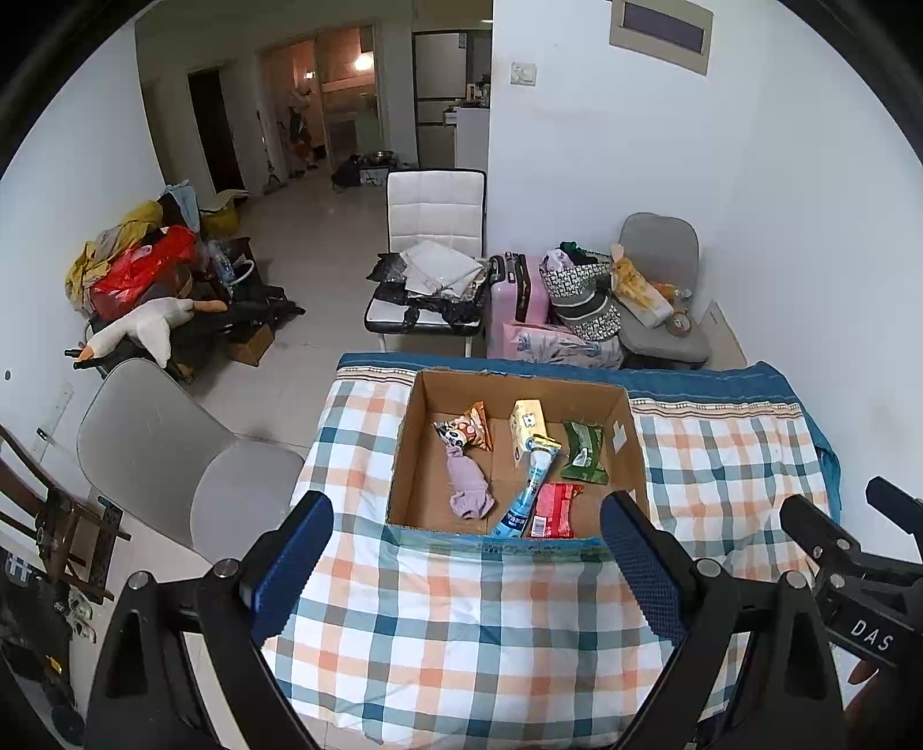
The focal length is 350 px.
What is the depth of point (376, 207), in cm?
280.1
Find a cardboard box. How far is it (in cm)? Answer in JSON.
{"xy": [245, 350], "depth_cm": 159.0}
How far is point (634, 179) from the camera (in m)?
1.06
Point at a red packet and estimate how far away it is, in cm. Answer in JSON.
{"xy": [552, 506], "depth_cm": 47.5}
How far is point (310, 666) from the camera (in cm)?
33.9
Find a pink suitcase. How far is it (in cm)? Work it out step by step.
Pixel: (517, 292)
Opposite edges: (490, 304), (549, 308)
Apparent size = sqrt((549 - 490)^2 + (308 - 304)^2) = 59 px
Physical size ≈ 22.2 cm
Distance = focal length * physical size / apparent size = 350 * 22.2 / 59 = 131.7 cm
